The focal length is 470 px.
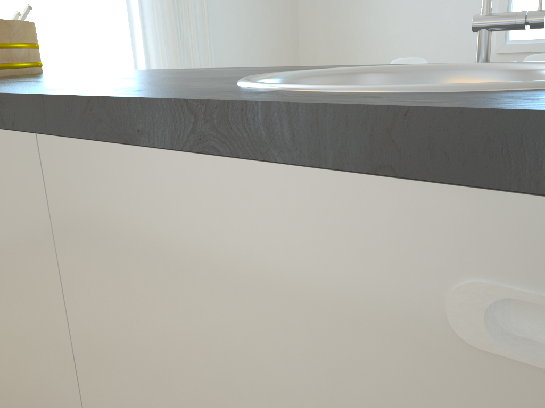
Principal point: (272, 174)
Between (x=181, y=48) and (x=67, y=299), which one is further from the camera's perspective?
(x=181, y=48)

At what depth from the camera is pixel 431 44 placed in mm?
4074

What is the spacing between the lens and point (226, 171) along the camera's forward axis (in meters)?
0.34

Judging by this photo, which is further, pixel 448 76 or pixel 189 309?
pixel 448 76

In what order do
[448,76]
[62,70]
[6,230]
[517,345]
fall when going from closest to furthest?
[517,345]
[6,230]
[448,76]
[62,70]

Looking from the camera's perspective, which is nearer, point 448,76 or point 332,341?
point 332,341

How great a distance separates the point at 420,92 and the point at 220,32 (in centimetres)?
378

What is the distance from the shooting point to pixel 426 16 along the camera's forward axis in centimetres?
405

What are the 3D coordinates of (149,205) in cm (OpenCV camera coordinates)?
(-11, 3, 40)

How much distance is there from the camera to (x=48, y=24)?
282cm

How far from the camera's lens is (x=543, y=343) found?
9.9 inches

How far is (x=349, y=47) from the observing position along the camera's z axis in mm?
4523

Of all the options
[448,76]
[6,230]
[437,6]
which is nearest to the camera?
[6,230]

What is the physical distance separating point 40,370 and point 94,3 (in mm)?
2903

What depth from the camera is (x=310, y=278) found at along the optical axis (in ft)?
1.04

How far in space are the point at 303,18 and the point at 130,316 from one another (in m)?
4.63

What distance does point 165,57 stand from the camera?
3.30m

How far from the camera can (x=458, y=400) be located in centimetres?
27

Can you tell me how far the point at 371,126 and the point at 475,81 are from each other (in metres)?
0.45

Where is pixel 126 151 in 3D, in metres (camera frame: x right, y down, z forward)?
(-0.13, -0.02, 0.40)

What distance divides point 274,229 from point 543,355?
0.17 meters

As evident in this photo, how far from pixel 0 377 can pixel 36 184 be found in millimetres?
398

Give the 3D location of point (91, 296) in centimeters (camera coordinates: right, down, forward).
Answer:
(-19, 13, 50)
